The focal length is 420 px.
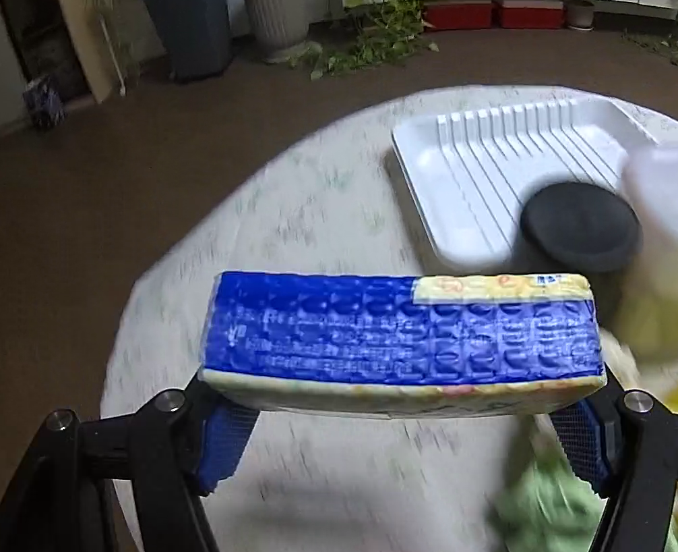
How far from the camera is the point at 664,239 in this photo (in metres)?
0.160

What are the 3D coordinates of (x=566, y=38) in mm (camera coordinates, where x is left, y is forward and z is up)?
(-1052, 1503, 1098)

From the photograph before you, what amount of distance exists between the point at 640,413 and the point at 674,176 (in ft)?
0.622

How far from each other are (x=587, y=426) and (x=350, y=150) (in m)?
0.398

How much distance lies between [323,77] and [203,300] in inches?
57.13

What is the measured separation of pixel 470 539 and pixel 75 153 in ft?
6.555

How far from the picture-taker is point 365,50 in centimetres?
154.6

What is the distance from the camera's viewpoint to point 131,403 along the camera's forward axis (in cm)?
29.0

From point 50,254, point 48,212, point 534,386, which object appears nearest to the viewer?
point 534,386

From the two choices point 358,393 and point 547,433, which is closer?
point 358,393

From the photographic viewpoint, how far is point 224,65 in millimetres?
1723

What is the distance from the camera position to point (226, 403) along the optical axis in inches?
3.41

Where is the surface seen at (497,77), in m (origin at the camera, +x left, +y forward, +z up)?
(-0.585, 1.346, 0.736)

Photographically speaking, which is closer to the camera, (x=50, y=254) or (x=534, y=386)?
(x=534, y=386)

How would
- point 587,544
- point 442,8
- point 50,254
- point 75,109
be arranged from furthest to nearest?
point 75,109 → point 442,8 → point 50,254 → point 587,544

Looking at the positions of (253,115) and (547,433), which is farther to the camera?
(253,115)

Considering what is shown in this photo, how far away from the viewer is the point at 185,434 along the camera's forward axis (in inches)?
3.06

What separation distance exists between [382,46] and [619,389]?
176.5 cm

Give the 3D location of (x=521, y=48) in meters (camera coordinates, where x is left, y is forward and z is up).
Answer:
(-0.776, 1.476, 0.970)

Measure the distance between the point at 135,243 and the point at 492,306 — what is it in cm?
124.5

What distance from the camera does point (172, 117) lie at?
5.163 feet

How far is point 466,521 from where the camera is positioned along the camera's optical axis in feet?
0.669

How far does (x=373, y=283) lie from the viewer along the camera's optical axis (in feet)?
0.250
